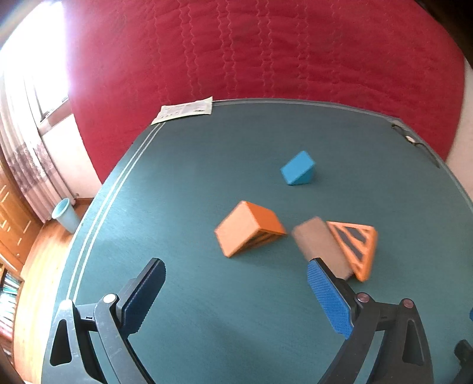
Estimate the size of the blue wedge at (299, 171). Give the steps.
Actual span ≈ 3.5 cm
Endpoints: (290, 159), (309, 183)
Span in pixels = √((309 − 290)² + (183 − 159)²) = 31 px
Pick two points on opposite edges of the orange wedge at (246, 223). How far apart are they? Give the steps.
Actual span ≈ 3.8 cm
Endpoints: (238, 202), (255, 245)
Span in pixels = √((255 − 238)² + (245 − 202)²) = 46 px
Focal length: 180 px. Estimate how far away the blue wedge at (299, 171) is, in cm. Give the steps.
Distance from the camera = focal length × actual span / span in pixels = 180 × 3.5 / 31 = 20.3 cm
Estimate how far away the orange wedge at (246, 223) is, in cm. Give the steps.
Distance from the camera = focal length × actual span / span in pixels = 180 × 3.8 / 46 = 14.9 cm
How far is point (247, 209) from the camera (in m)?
0.14
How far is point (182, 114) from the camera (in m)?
0.37
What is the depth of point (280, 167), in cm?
22.2
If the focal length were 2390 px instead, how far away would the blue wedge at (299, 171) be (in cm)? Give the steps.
Distance from the camera = focal length × actual span / span in pixels = 2390 × 3.5 / 31 = 269.8 cm
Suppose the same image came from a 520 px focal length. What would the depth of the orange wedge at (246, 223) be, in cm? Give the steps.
Distance from the camera = focal length × actual span / span in pixels = 520 × 3.8 / 46 = 43.0 cm
